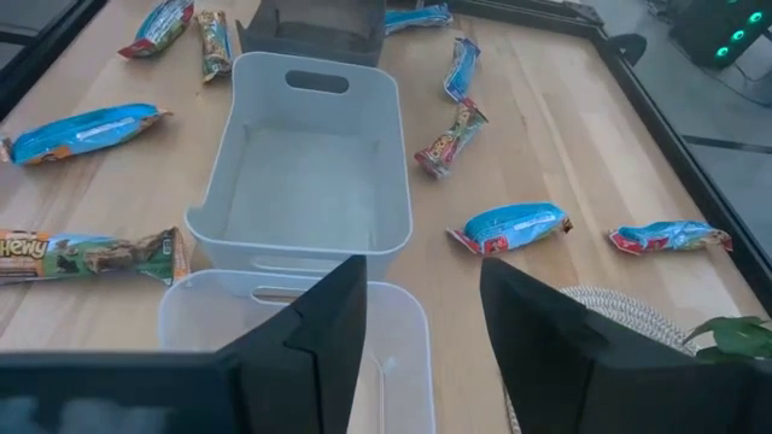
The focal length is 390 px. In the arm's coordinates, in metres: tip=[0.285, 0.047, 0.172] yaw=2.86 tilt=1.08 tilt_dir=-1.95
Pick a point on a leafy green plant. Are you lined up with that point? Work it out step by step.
Leafy green plant: pixel (741, 333)
Going straight down, the gripper lands at: (353, 432)
Error right in the picture ≈ 0.226 m
Error up in the picture ≈ 0.044 m
Picture right, in the arm's axes = (cos(yaw), sin(yaw)) = (cos(2.86), sin(2.86)) = (-0.961, 0.278)
Picture up, in the arm's axes = (-sin(yaw), cos(yaw)) = (-0.278, -0.961)
Move = error right * picture right + error up * picture up = 0.226 * (-0.961, 0.278) + 0.044 * (-0.278, -0.961) = (-0.229, 0.021) m
Goal = tip + move = (0.285, 0.047) + (-0.229, 0.021) = (0.056, 0.068) m
Length of the move = sqrt((-0.229)^2 + 0.021^2) = 0.230 m
Lined up (within 0.02 m)? 0.230 >= 0.02, so no
